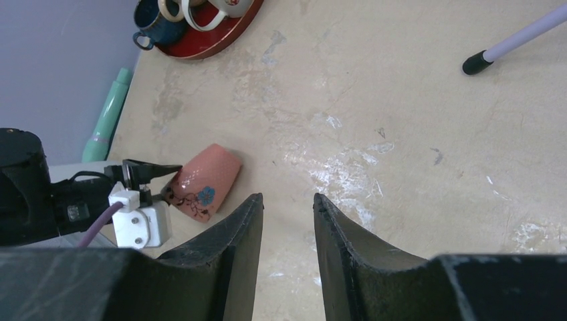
[request] To get the pink mug out of the picture by the shortest sideways route, do I slide it right or left?
[reply] left
[request] If this photo were printed across a two-page spread, which page would the pink mug be on, left or right?
[reply] left
